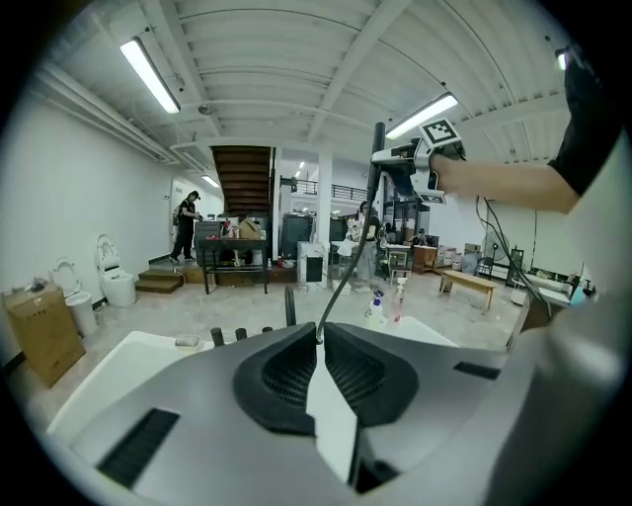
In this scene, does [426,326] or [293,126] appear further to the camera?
[293,126]

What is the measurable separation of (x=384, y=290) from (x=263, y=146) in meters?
3.74

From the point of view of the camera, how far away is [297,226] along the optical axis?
9.485ft

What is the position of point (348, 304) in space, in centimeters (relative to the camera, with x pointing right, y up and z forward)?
(45.4, -75.0, 203.1)

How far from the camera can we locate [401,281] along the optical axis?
2.114 ft

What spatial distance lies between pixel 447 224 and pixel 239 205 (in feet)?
23.97

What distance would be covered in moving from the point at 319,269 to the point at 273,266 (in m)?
0.91

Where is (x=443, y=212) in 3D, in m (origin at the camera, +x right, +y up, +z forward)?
(5.028, 1.562, 4.698)

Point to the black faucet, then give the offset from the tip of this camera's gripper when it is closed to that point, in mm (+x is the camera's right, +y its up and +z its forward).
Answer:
(291, 307), offset (-69, -85, 245)

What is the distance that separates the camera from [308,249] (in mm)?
2312

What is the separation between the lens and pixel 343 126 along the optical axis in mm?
2095

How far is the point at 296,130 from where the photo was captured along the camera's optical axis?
89.28 inches

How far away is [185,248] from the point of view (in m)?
2.69

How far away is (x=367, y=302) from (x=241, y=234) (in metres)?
2.32

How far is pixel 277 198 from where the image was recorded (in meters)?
2.81

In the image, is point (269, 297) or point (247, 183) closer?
point (269, 297)

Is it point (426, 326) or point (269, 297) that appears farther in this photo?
point (269, 297)

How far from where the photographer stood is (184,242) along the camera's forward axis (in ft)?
8.65
